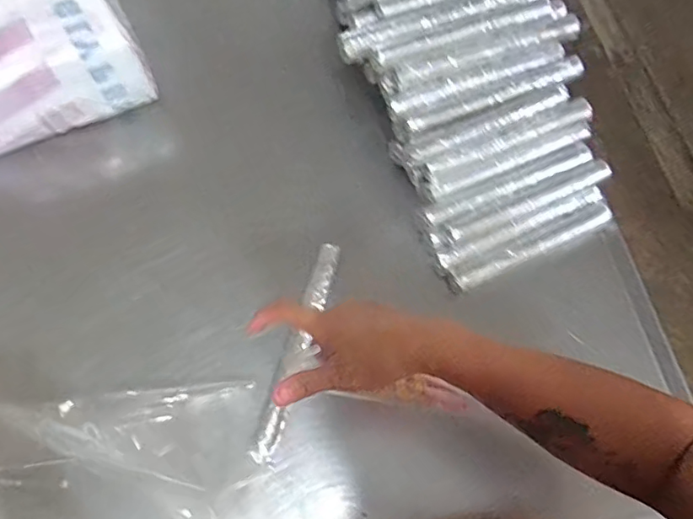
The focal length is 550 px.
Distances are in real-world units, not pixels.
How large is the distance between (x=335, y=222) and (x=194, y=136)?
230 millimetres

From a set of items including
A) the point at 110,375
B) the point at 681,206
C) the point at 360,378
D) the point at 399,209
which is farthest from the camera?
the point at 681,206

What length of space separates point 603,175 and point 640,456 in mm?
365

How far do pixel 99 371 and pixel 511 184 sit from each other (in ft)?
1.668

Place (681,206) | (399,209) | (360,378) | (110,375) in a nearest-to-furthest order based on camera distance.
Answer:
1. (360,378)
2. (110,375)
3. (399,209)
4. (681,206)

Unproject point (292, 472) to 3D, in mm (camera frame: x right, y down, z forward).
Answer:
(-54, 214, 548)

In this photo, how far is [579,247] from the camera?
0.640m

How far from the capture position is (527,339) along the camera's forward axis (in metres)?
0.607

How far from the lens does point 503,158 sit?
0.638m

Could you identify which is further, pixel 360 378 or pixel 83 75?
pixel 83 75

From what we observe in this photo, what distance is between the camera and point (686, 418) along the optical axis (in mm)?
373

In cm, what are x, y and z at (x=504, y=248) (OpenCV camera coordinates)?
(18.0, -1.3, 62.0)

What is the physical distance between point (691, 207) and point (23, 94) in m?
1.849

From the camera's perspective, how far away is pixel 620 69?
1799mm

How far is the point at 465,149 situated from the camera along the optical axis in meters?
0.617

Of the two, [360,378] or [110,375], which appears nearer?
[360,378]

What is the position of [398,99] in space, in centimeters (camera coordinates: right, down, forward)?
(5.9, -18.1, 62.0)

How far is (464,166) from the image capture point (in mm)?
620

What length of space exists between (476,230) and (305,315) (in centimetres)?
26.1

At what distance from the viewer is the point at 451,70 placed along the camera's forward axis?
0.619 meters

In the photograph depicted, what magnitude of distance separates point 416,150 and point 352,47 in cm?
13.2

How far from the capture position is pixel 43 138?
26.82 inches

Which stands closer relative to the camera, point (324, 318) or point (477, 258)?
point (324, 318)
